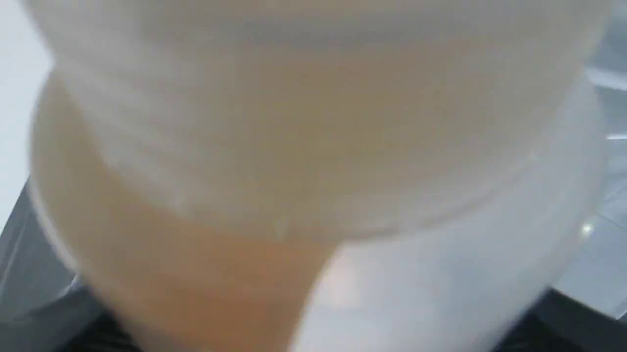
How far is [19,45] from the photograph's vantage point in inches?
12.06

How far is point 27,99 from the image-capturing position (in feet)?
1.148

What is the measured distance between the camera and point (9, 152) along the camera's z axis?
376 mm

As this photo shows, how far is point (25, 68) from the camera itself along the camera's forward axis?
0.327 m
